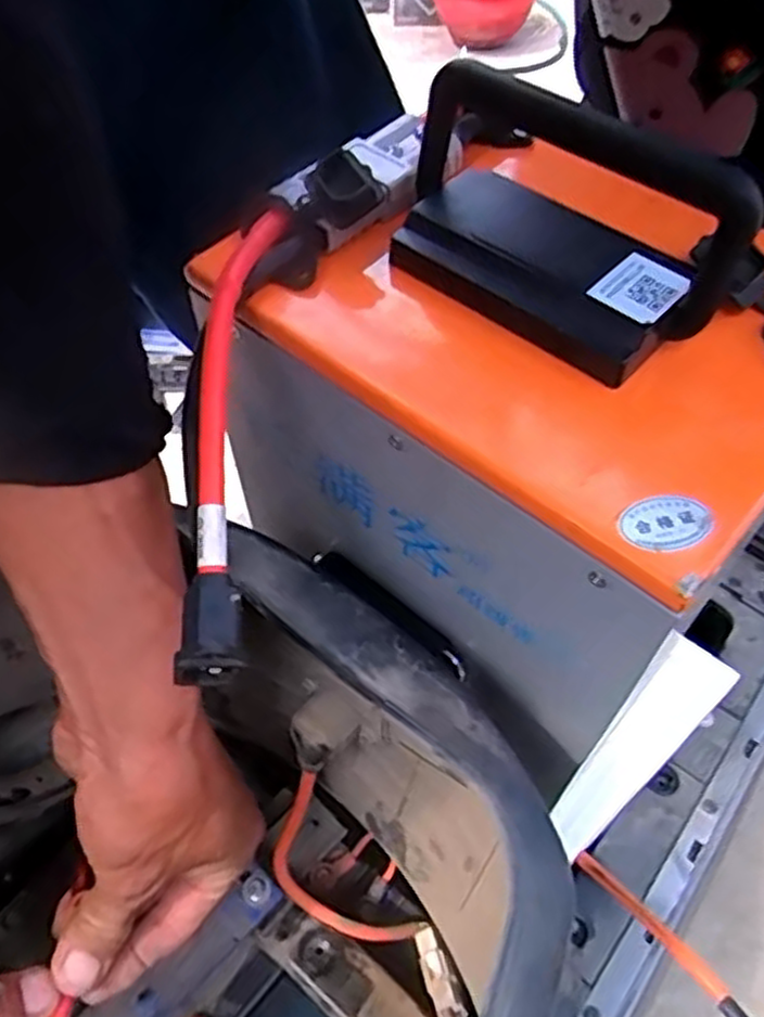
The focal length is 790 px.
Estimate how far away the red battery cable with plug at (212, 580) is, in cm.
27.0
